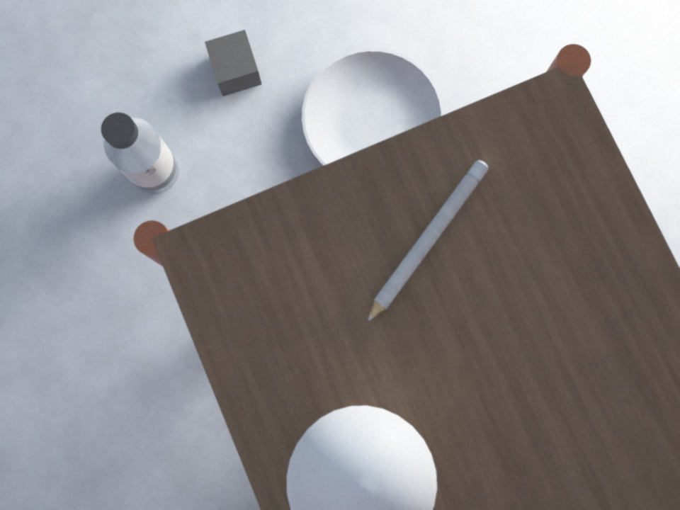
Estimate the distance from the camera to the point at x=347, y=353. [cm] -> 39.6cm
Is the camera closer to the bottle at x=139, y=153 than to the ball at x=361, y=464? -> No
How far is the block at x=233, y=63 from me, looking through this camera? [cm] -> 82.0cm
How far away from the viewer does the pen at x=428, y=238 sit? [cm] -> 39.7cm
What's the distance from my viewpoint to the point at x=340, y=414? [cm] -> 34.6cm
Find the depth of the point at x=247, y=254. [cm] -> 40.4cm
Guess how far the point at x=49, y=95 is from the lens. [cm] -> 85.5cm
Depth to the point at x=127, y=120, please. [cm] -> 70.1cm
